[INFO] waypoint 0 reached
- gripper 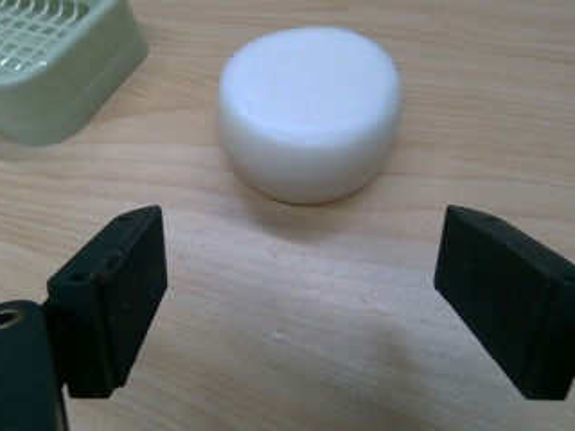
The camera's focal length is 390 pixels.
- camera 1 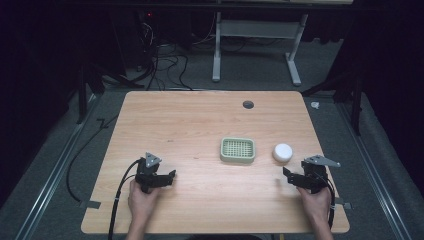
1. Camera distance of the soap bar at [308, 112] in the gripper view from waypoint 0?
Maybe 12.4 cm.
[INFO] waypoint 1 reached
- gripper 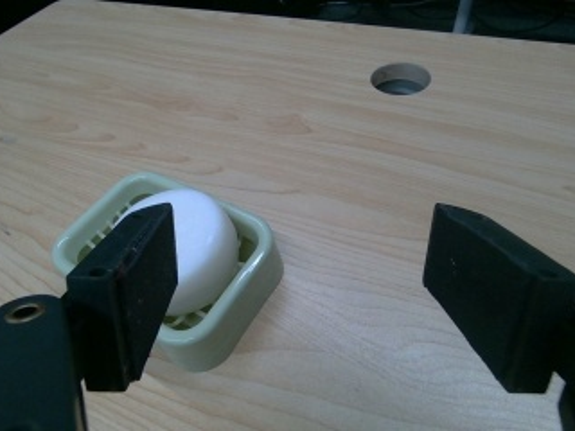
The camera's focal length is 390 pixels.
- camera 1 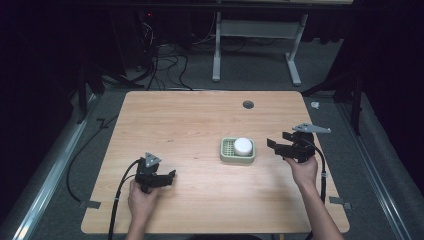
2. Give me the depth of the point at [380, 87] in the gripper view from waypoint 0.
12.9 cm from the camera.
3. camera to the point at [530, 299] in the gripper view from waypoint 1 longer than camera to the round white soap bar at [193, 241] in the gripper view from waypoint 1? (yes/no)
No
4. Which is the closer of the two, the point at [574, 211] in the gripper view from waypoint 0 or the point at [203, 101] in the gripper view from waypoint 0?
That's the point at [574, 211] in the gripper view from waypoint 0.
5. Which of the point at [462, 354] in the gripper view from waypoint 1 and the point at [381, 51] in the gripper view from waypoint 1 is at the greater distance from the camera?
Looks like the point at [381, 51] in the gripper view from waypoint 1.
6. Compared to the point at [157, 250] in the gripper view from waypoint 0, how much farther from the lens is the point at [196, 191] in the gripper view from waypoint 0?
Just about 6.3 cm.
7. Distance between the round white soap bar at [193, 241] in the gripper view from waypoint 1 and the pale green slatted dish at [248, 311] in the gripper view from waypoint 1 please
Best guess: 5.0 cm.
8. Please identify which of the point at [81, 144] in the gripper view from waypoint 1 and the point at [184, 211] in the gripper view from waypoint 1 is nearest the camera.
The point at [184, 211] in the gripper view from waypoint 1 is closer to the camera.
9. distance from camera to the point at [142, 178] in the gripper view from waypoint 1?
That's 25.4 cm.
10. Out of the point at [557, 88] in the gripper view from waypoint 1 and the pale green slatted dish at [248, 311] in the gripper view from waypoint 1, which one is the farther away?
It's the point at [557, 88] in the gripper view from waypoint 1.
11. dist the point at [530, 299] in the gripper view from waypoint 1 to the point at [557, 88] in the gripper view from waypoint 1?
Close to 31.1 cm.
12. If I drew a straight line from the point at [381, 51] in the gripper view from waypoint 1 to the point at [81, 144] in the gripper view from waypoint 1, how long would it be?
Around 28.9 cm.
